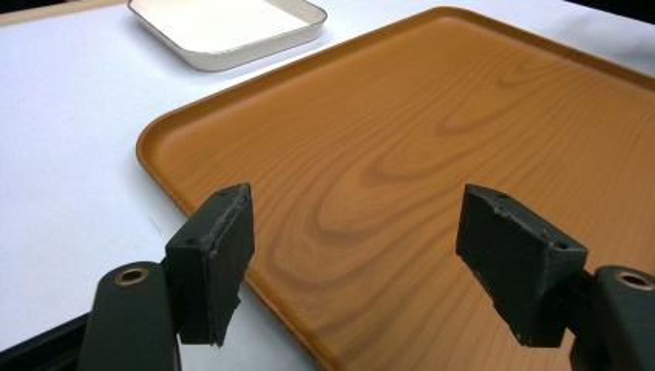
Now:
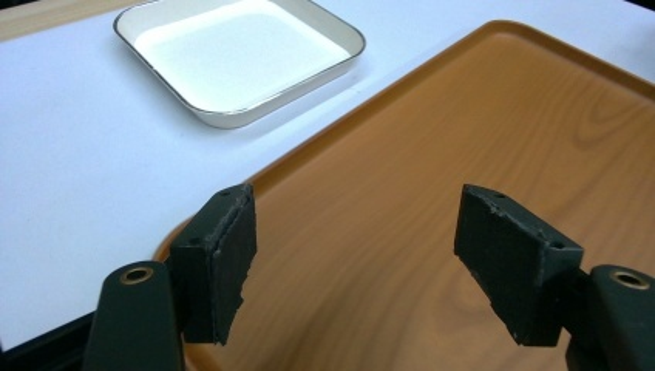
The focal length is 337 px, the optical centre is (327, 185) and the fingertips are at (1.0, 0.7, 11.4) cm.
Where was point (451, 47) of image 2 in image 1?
[400, 21]
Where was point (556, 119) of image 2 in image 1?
[485, 70]
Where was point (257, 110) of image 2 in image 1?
[236, 55]
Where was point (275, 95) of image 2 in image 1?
[251, 44]
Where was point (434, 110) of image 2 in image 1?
[380, 63]
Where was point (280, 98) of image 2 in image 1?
[255, 48]
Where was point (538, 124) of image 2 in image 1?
[468, 72]
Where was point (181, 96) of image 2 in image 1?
[173, 42]
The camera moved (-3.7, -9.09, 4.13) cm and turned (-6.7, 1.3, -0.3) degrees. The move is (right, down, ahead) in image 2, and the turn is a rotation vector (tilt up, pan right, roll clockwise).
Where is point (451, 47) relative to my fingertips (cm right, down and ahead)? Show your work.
In image 1: (400, 21)
Lens distortion: small
Without the rotation = (400, 21) rotated by (6.7, -1.3, 0.3) degrees = (398, -30)
Parallax in y = -30 − 47 = -77 px
Pixels from centre = -30 − 185 = -215 px
Depth = (focal length × move down − pixels from centre × move ahead) / parallax = (337 × (-9.09) − (-215) × 4.13) / (-77) = (-3063.33 − (-887.95)) / (-77) = -2175.38 / (-77) = 28.3 cm
Right of the camera ≈ 10.5 cm
Down from the camera ≈ -11.7 cm
Offset = (right, down, depth) − fingertips = (10.5, -11.7, 28.3) − (1.0, 0.7, 11.4) = (9.5, -12.4, 16.9) cm
Is that point where the fingertips would close? no
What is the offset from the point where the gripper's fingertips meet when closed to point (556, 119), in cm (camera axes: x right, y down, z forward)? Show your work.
In image 1: (485, 70)
Lens distortion: small
Without the rotation = (485, 70) rotated by (6.7, -1.3, 0.3) degrees = (484, 26)
Parallax in y = 26 − 119 = -93 px
Pixels from centre = 26 − 185 = -159 px
Depth = (focal length × move down − pixels from centre × move ahead) / parallax = (337 × (-9.09) − (-159) × 4.13) / (-93) = (-3063.33 − (-656.67)) / (-93) = -2406.66 / (-93) = 25.9 cm
Right of the camera ≈ 17.9 cm
Down from the camera ≈ -5.1 cm
Offset = (right, down, depth) − fingertips = (17.9, -5.1, 25.9) − (1.0, 0.7, 11.4) = (16.9, -5.8, 14.5) cm
Is that point where the fingertips would close? no
